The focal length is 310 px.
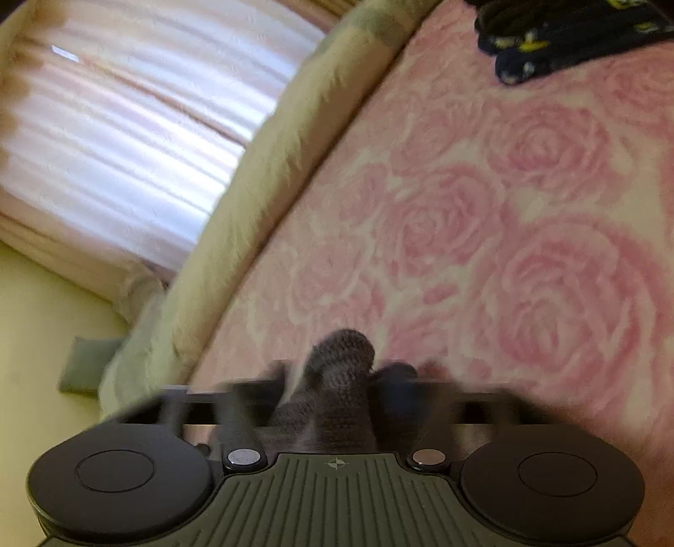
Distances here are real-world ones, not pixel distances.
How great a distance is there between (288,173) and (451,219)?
425 millimetres

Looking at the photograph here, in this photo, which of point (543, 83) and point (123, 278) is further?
point (123, 278)

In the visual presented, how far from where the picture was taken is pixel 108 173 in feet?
4.669

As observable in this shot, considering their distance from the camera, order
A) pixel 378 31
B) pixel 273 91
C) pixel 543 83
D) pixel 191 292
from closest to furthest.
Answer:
pixel 543 83 < pixel 378 31 < pixel 191 292 < pixel 273 91

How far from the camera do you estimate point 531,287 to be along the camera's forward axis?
162 millimetres

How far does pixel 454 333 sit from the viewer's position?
7.81 inches

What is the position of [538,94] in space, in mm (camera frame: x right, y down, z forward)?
(179, -173, 196)

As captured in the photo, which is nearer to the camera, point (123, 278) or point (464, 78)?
point (464, 78)

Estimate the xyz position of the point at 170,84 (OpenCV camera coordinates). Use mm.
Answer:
(-943, -1138, 1279)

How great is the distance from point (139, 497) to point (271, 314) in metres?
0.458

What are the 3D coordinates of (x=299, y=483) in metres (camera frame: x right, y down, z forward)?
(-0.007, 0.037, 0.050)

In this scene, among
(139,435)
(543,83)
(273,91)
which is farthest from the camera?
(273,91)

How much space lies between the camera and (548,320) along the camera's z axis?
144 mm

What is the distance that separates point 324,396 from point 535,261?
0.148 meters

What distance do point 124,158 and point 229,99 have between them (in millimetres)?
725

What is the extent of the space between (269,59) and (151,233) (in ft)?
4.212

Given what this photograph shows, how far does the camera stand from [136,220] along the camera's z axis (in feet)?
5.365

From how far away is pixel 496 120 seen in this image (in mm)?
235

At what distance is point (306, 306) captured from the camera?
0.399m

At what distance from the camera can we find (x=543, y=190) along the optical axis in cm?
17.4

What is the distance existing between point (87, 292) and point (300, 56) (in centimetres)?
216.0

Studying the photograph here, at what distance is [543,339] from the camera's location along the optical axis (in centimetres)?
14.3

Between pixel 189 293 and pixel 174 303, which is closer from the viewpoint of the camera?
pixel 189 293
